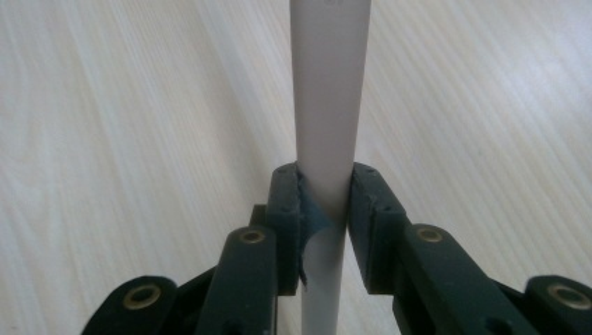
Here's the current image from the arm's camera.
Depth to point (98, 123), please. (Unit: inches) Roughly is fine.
7

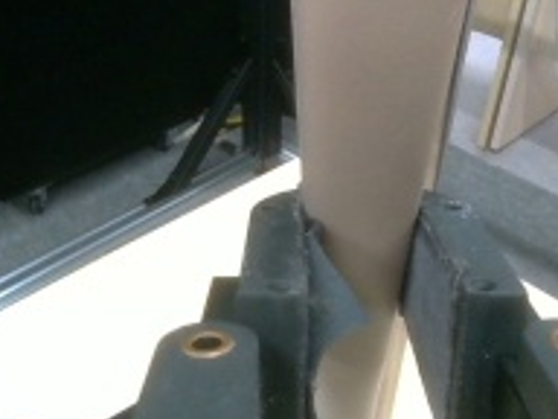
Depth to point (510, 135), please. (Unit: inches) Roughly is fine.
77

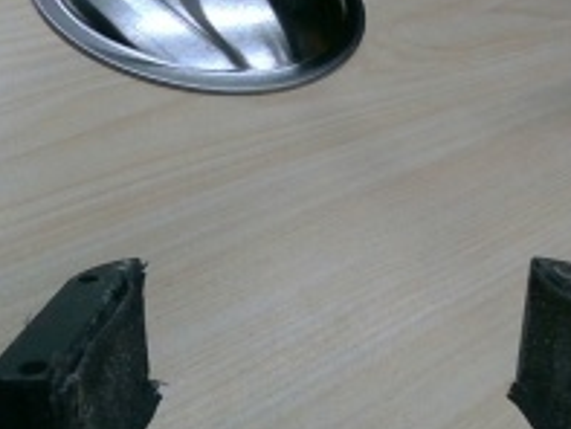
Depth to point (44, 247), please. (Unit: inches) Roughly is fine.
7

